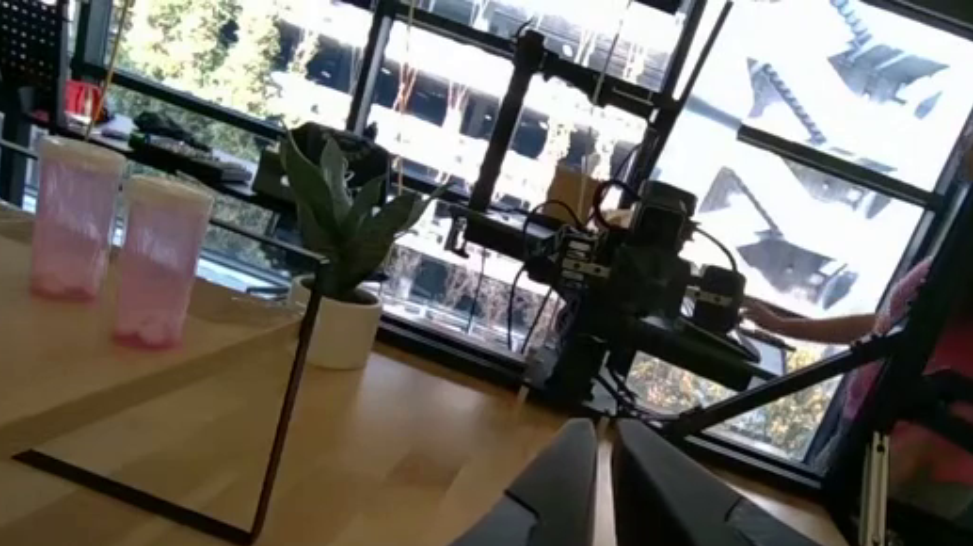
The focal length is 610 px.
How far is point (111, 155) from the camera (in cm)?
24.5
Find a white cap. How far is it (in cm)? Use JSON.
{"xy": [68, 151], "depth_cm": 23.0}
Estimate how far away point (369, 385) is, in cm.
64.2
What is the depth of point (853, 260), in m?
2.682
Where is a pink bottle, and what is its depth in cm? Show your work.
Position in the image: (170, 206)
Opposite edges: (134, 345), (172, 182)
Span in pixels = sqrt((172 - 134)**2 + (345 - 182)**2) = 167 px
Actual span ~ 6.5 cm
Distance from the camera = focal length * actual span / span in pixels = 610 * 6.5 / 167 = 23.7 cm
